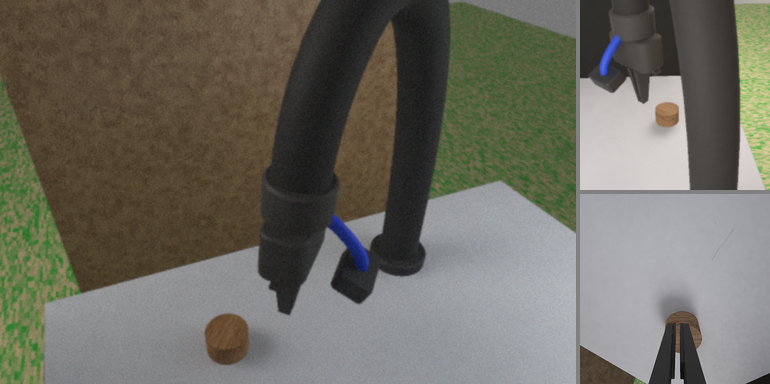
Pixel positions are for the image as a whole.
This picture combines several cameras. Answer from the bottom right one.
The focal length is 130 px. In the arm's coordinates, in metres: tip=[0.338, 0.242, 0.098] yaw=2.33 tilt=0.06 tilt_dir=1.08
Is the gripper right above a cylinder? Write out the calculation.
Cylinder: pixel (693, 325)
Spot straight below the gripper: (676, 282)
Gap right in the image ≈ 0.023 m
Gap up in the image ≈ -0.054 m
Image right, in the arm's axes = (cos(yaw), sin(yaw)) = (cos(2.33), sin(2.33)) = (-0.688, 0.725)
Image up, in the arm's axes = (-sin(yaw), cos(yaw)) = (-0.725, -0.688)
Move = gap right * image right + gap up * image up = 0.023 * (-0.688, 0.725) + (-0.054) * (-0.725, -0.688) = (0.023, 0.054) m
Target = tip + move = (0.338, 0.242) + (0.023, 0.054) = (0.361, 0.296) m
Distance to move = sqrt(0.023^2 + 0.054^2) = 0.059 m
Lined up (within 0.02 m)? 0.059 >= 0.02, so no
